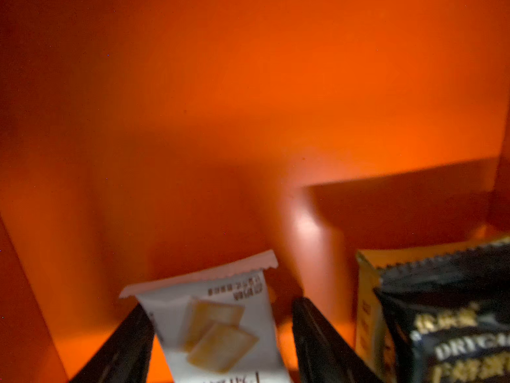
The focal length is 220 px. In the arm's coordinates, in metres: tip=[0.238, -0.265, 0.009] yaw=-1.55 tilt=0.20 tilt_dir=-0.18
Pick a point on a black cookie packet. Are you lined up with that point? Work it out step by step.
Black cookie packet: pixel (463, 301)
Spot straight below the gripper: (225, 307)
Error right in the image ≈ 0.065 m
Error up in the image ≈ 0.027 m
Image right, in the arm's axes = (cos(yaw), sin(yaw)) = (cos(-1.55), sin(-1.55)) = (0.021, -1.000)
Image up, in the arm's axes = (-sin(yaw), cos(yaw)) = (1.000, 0.021)
Move = error right × image right + error up × image up = 0.065 × (0.021, -1.000) + 0.027 × (1.000, 0.021) = (0.028, -0.064) m
Goal = tip + move = (0.238, -0.265) + (0.028, -0.064) = (0.266, -0.329) m
Length of the move = √(0.028² + (-0.064)²) = 0.070 m
Lined up (within 0.02 m)? 0.070 ≥ 0.02, so no
